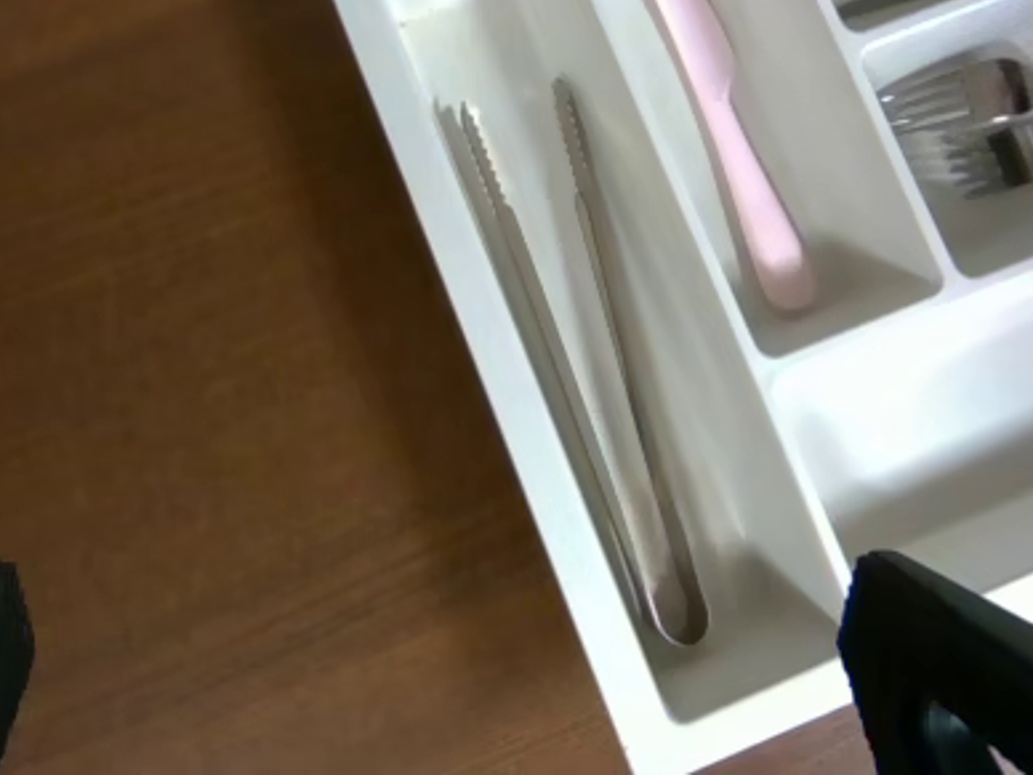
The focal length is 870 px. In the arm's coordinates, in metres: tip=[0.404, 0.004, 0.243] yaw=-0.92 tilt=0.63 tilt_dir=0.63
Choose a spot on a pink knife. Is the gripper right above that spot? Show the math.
Pink knife: pixel (690, 27)
Spot straight below the gripper: (429, 490)
Gap right in the image ≈ 0.110 m
Gap up in the image ≈ 0.195 m
Image right, in the arm's axes = (cos(yaw), sin(yaw)) = (cos(-0.92), sin(-0.92)) = (0.606, -0.796)
Image up, in the arm's axes = (-sin(yaw), cos(yaw)) = (0.796, 0.606)
Move = gap right × image right + gap up × image up = 0.110 × (0.606, -0.796) + 0.195 × (0.796, 0.606) = (0.222, 0.031) m
Goal = tip + move = (0.404, 0.004) + (0.222, 0.031) = (0.626, 0.035) m
Distance to move = √(0.222² + 0.031²) = 0.224 m
Lined up (within 0.02 m)? 0.224 ≥ 0.02, so no
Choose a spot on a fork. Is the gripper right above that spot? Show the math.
Fork: pixel (986, 91)
Spot straight below the gripper: (429, 490)
Gap right in the image ≈ 0.234 m
Gap up in the image ≈ 0.167 m
Image right, in the arm's axes = (cos(yaw), sin(yaw)) = (cos(-0.92), sin(-0.92)) = (0.606, -0.796)
Image up, in the arm's axes = (-sin(yaw), cos(yaw)) = (0.796, 0.606)
Move = gap right × image right + gap up × image up = 0.234 × (0.606, -0.796) + 0.167 × (0.796, 0.606) = (0.275, -0.085) m
Goal = tip + move = (0.404, 0.004) + (0.275, -0.085) = (0.679, -0.081) m
Distance to move = √(0.275² + (-0.085)²) = 0.288 m
Lined up (within 0.02 m)? 0.288 ≥ 0.02, so no
